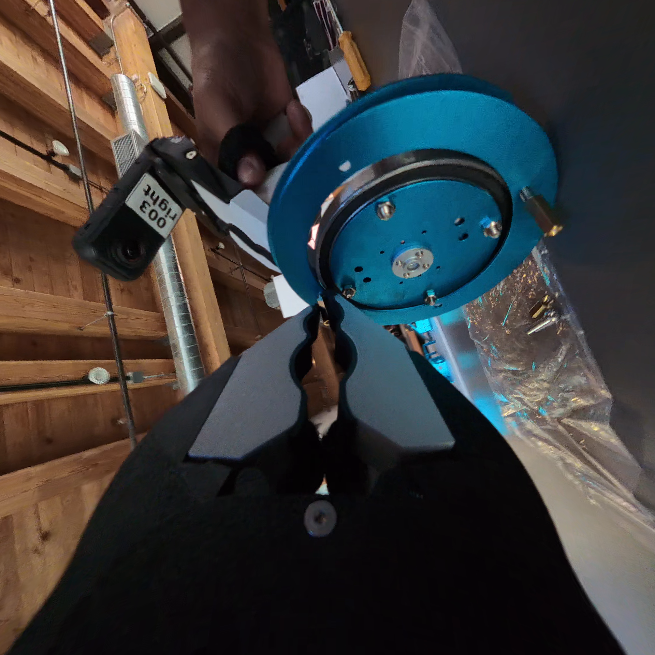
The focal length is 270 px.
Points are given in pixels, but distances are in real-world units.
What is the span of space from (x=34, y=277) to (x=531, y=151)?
341.5 centimetres

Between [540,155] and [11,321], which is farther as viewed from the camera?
[11,321]

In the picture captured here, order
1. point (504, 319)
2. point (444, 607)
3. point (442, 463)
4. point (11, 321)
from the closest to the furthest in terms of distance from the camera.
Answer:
point (444, 607) < point (442, 463) < point (504, 319) < point (11, 321)

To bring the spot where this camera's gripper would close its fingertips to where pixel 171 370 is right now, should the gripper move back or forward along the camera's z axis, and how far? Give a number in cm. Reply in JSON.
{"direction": "forward", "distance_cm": 289.1}

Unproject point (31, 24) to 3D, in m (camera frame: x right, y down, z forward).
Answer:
(-3.254, -3.329, 3.019)

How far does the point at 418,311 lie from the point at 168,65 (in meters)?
6.982

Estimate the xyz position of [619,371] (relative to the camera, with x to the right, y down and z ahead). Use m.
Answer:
(0.117, 0.018, 0.110)

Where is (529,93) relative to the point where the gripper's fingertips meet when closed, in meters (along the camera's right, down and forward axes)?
(0.076, -0.073, -0.050)

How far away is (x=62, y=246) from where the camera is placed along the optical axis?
103.76 inches

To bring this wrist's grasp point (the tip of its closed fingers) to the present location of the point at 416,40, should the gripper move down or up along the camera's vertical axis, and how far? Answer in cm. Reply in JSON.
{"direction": "up", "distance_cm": 15.6}

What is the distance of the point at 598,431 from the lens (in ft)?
0.450

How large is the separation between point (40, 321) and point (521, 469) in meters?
2.937

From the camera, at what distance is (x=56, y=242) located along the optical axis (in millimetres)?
2587

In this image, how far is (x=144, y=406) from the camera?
9.208 feet

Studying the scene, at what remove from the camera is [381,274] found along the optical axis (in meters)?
0.138

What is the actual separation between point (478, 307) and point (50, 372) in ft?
9.060

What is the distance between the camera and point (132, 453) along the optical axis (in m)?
0.064

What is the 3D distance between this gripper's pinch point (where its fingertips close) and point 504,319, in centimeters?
13.6

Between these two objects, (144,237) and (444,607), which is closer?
(444,607)

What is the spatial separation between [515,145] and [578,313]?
0.077 meters

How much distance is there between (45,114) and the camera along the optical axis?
2857mm

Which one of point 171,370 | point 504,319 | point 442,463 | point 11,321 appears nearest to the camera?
point 442,463

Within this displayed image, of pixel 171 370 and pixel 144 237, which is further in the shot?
pixel 171 370

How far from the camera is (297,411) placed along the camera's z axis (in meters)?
0.074

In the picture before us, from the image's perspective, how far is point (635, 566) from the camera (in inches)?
5.86

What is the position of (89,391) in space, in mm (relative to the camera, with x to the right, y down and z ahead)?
(-1874, 507, 2165)

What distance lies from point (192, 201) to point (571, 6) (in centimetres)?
21.3
